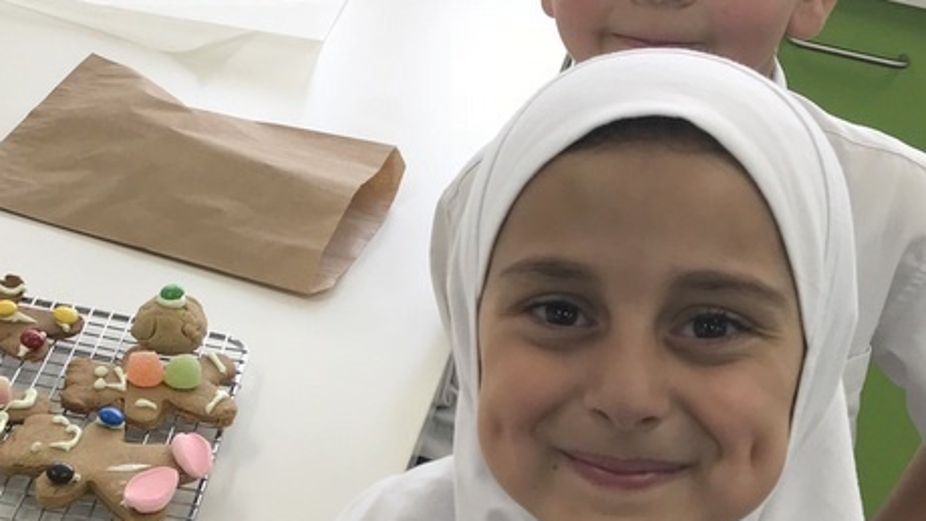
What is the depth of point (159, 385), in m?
0.872
